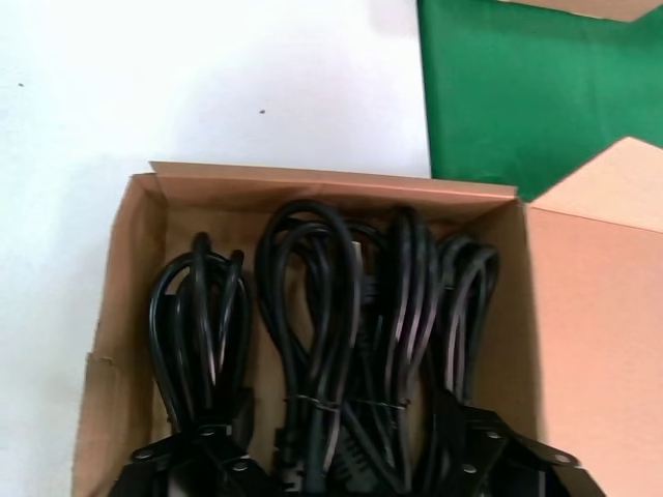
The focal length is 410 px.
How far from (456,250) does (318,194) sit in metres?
0.072

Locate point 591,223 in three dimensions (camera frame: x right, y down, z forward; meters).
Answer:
(0.147, -0.016, 0.230)

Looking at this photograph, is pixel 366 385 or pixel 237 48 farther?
pixel 237 48

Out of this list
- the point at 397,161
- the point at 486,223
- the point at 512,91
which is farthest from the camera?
the point at 512,91

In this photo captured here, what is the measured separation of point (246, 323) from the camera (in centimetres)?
18.9

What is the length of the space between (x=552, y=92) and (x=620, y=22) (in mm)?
95

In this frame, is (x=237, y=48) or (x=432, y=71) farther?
(x=432, y=71)

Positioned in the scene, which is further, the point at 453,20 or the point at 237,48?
the point at 453,20

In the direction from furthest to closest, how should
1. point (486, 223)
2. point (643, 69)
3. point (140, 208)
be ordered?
point (643, 69) → point (486, 223) → point (140, 208)

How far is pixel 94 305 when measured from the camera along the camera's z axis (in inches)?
8.01

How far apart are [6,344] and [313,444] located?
0.154 m

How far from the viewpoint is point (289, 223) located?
0.647ft

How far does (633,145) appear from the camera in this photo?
194 mm

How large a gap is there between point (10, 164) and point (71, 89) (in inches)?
1.98

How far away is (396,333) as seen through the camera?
0.195 meters

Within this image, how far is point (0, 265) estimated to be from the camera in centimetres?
19.7

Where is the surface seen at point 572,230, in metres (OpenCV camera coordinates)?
(0.132, -0.011, 0.223)

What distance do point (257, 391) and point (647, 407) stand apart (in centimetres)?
22.1

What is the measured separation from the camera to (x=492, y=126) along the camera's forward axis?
0.882 ft

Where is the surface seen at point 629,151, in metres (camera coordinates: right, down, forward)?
(0.145, -0.049, 0.196)

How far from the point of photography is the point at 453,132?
0.858 ft

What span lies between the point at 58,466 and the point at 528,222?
0.257 m

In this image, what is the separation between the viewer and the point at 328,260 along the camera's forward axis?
189mm
